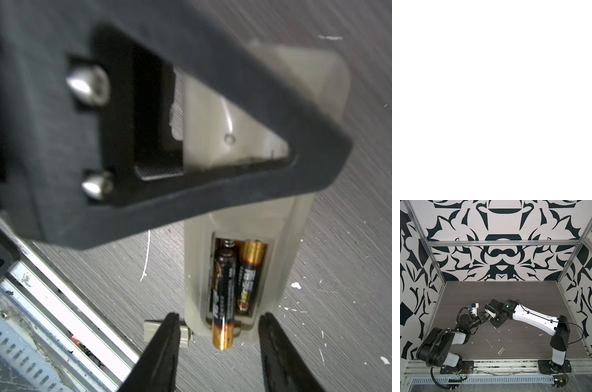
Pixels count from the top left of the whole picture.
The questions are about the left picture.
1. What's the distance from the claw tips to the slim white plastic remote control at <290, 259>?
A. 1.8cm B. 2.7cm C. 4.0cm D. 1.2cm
C.
